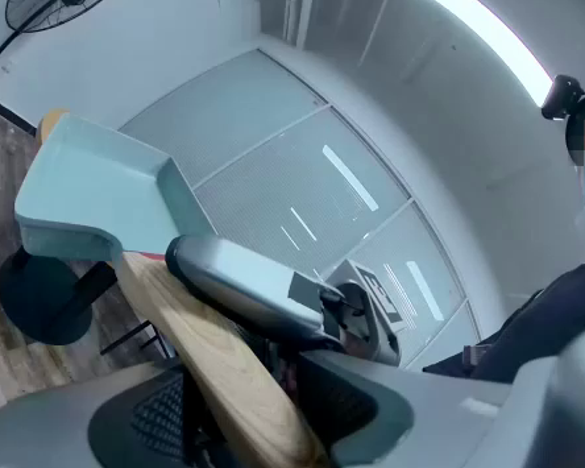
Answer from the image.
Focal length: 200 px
real distance point <422, 146> to point <440, 282> - 1.32 meters
lens-to-point <269, 136> distance - 1.57 meters
point <373, 161> z-depth - 1.69 meters
viewer distance to point <327, 226> - 1.49 meters
shallower of point <298, 132> and point <204, 179> - Point <204, 179>
